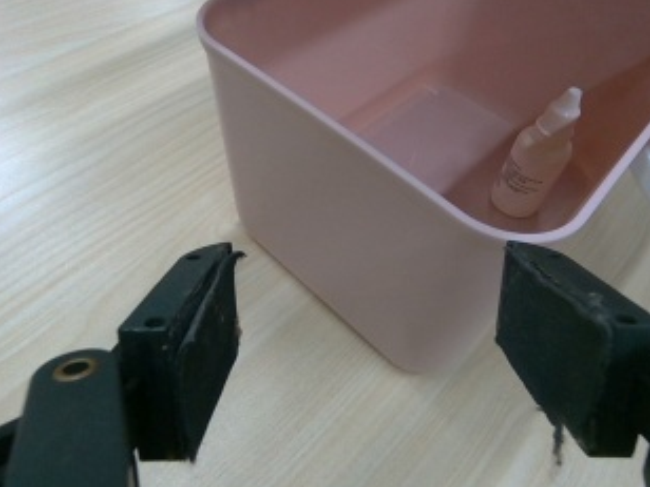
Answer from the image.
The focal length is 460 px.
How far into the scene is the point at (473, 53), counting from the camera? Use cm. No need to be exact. 33 cm
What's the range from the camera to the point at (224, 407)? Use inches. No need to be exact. 8 in
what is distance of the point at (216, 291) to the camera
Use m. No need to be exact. 0.08 m
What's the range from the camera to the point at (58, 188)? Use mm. 284 mm
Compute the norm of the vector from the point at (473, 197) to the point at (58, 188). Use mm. 263 mm
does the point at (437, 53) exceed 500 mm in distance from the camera nope
